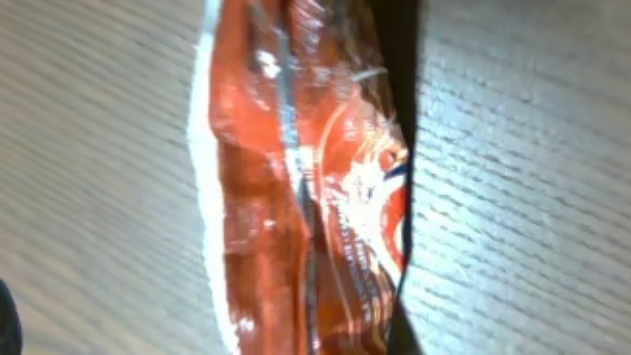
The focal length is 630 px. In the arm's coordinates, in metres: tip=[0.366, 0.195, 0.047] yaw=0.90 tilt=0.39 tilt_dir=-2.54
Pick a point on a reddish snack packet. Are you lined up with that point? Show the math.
Reddish snack packet: pixel (301, 155)
Where the gripper would land: (397, 179)
Offset right in the picture ≈ -0.017 m
Offset up in the picture ≈ 0.009 m
Picture right, in the arm's axes = (cos(yaw), sin(yaw)) = (cos(0.90), sin(0.90)) = (0.622, 0.783)
Picture up, in the arm's axes = (-sin(yaw), cos(yaw)) = (-0.783, 0.622)
Move = offset right × picture right + offset up × picture up = -0.017 × (0.622, 0.783) + 0.009 × (-0.783, 0.622) = (-0.018, -0.008) m
Goal = tip + move = (0.366, 0.195) + (-0.018, -0.008) = (0.348, 0.187) m
Length of the move = √((-0.018)² + (-0.008)²) = 0.01970 m
Lined up (within 0.02 m)? 0.01970 < 0.02, so yes
